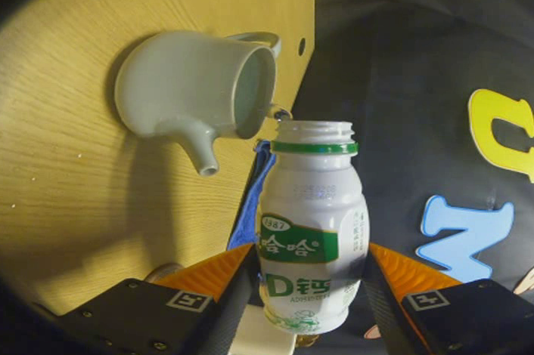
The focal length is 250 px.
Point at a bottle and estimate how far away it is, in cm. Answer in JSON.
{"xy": [312, 230], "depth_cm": 10.7}
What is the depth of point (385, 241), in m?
0.522
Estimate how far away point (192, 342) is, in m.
0.054
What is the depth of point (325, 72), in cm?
57.5
